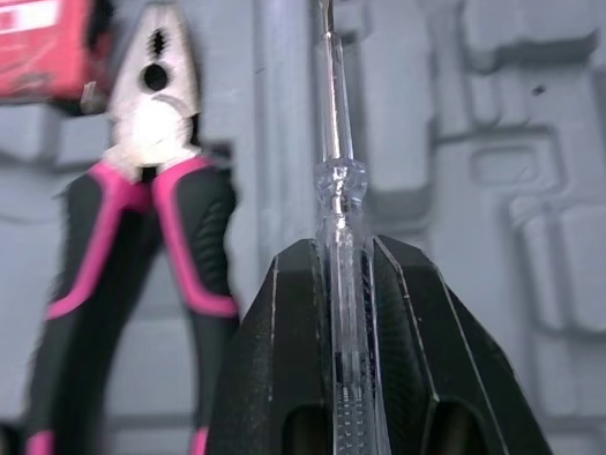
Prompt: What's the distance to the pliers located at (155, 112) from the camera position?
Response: Around 5.3 in

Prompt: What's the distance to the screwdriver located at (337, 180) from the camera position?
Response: Around 4.3 in

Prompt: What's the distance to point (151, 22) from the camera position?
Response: Around 5.7 in

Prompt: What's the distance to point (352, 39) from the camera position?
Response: Around 5.1 in

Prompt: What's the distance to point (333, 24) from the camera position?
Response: Around 5.0 in

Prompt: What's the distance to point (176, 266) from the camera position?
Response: Around 4.8 in

